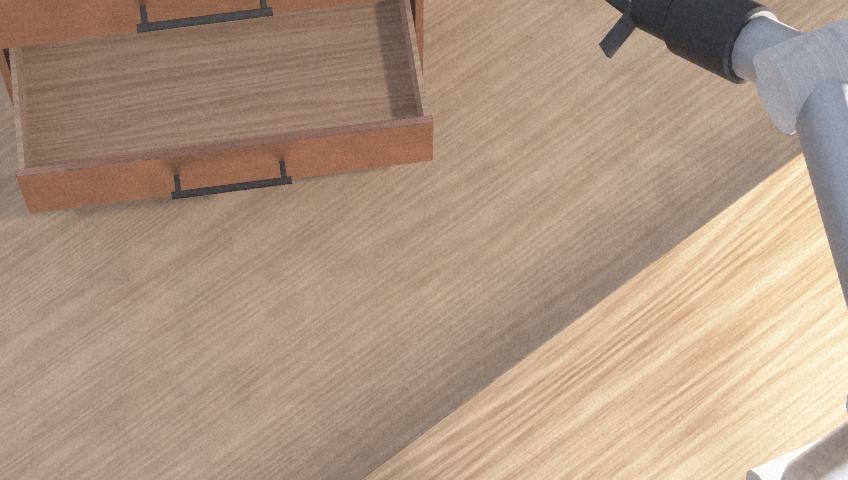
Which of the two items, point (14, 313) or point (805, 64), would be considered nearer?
point (805, 64)

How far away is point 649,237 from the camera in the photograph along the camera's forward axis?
10.883 ft

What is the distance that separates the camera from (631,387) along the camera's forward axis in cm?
228.3

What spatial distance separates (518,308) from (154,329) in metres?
0.528

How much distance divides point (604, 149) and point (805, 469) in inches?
58.41

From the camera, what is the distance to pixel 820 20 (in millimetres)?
3472

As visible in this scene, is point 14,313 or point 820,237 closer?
point 820,237

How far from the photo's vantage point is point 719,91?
341.9 cm

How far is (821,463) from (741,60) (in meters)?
0.346

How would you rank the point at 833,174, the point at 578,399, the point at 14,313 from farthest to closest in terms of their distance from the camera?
the point at 14,313
the point at 578,399
the point at 833,174

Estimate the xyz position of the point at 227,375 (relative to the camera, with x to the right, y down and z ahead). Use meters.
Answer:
(-0.281, 0.194, 3.223)

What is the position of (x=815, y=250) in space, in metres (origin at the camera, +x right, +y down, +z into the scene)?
(0.408, 0.011, 2.347)

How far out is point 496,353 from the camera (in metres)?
3.240

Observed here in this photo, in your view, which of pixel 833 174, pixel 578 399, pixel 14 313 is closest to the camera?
pixel 833 174

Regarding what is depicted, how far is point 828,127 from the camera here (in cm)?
182.6

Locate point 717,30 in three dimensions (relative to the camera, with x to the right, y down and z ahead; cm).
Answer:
(25.0, -17.8, 191.6)

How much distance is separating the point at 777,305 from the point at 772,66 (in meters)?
0.513

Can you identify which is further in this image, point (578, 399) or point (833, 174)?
point (578, 399)

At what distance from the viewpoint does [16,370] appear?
3.225m

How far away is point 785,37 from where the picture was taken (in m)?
1.888

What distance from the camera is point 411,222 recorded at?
3325 mm

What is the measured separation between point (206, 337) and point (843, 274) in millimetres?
1616

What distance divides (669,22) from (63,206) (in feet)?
4.634
